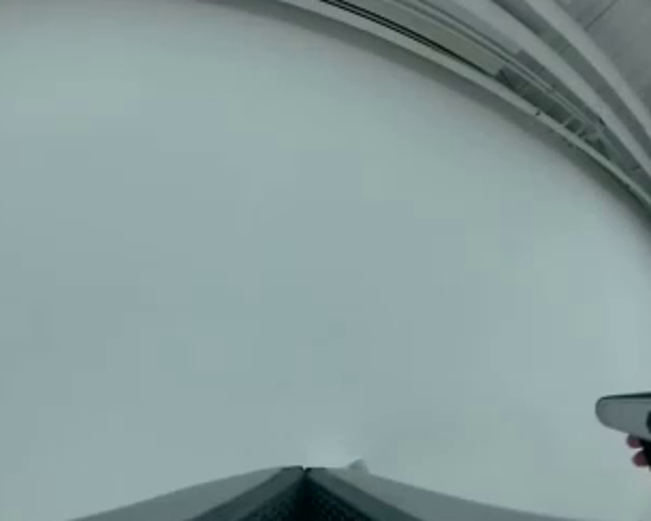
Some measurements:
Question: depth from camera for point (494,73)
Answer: 52.0 inches

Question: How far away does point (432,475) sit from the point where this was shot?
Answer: 20.4 inches

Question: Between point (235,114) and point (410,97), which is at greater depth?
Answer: point (410,97)

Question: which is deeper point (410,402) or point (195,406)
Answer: point (410,402)

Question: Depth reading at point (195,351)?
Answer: 17.9 inches

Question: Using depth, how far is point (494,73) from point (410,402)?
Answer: 58.4 inches

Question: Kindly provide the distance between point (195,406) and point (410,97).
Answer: 44.4 inches

